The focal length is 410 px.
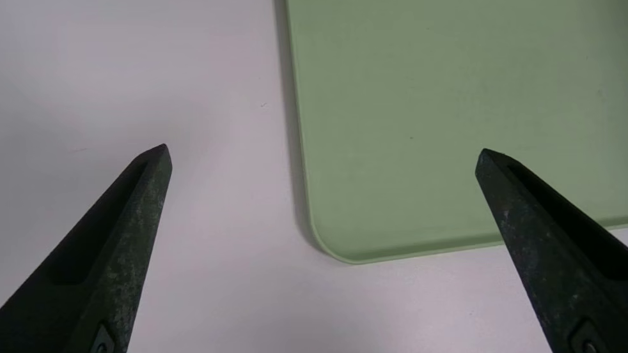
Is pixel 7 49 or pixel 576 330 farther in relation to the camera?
pixel 7 49

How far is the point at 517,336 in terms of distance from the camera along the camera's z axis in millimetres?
322

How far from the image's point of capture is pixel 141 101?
0.275 m

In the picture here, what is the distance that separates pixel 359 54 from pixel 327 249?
0.148 meters

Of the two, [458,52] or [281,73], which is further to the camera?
[458,52]

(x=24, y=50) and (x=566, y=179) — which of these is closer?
(x=24, y=50)

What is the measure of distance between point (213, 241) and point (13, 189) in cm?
13.1

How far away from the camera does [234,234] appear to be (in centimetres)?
28.0

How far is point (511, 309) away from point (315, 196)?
17.6 centimetres

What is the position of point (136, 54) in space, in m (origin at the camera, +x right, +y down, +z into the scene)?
(-0.123, -0.085, 0.277)

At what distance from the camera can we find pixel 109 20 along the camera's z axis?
0.903 ft

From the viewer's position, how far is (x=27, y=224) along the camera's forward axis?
0.819 feet

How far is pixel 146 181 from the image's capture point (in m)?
0.101

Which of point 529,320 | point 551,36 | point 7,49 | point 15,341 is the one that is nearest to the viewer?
point 15,341

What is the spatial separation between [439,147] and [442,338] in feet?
0.467

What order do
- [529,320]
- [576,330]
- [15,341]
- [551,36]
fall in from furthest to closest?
[551,36] → [529,320] → [576,330] → [15,341]

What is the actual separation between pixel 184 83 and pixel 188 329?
0.545 ft

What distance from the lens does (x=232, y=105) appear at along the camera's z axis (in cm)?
28.9

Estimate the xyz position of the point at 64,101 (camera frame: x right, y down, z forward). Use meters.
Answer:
(-0.166, -0.050, 0.262)

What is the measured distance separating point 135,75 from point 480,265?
28.8 centimetres

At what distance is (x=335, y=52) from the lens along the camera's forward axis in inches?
12.22

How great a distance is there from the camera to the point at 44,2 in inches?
10.47

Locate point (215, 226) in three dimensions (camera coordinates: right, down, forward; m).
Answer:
(-0.067, 0.034, 0.278)
